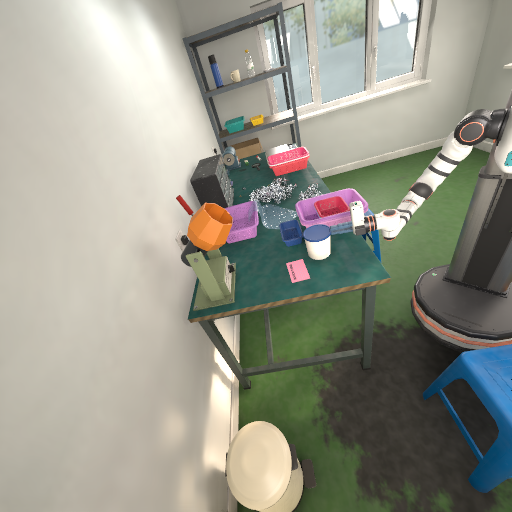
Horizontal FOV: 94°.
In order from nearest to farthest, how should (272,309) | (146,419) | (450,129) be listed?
1. (146,419)
2. (272,309)
3. (450,129)

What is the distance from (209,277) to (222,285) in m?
0.076

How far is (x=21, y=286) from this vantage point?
0.434m

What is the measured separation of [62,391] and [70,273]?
0.239 metres

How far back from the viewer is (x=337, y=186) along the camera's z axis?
308.3 cm

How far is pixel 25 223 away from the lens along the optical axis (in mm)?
466

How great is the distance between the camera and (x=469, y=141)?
821 millimetres

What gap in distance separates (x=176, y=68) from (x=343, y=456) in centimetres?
261.5

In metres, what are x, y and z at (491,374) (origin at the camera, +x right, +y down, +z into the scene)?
(0.813, 0.409, 0.822)

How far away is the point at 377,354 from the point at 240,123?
99.34 inches

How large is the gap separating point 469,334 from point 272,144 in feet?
9.189

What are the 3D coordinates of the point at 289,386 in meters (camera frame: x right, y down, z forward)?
(0.195, 0.759, 1.386)

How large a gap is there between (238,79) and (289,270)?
2301 mm

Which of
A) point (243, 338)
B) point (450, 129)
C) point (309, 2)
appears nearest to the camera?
point (243, 338)

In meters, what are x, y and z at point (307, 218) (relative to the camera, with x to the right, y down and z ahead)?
(0.276, -0.201, 1.275)

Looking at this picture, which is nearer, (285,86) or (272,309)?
(272,309)

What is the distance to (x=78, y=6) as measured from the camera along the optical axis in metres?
0.789

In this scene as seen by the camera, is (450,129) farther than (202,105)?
Yes

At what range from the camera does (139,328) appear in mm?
720

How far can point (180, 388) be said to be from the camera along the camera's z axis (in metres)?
0.861

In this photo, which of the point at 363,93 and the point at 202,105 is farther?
the point at 363,93

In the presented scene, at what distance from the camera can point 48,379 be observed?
1.453 feet

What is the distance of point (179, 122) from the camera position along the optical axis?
5.092 ft
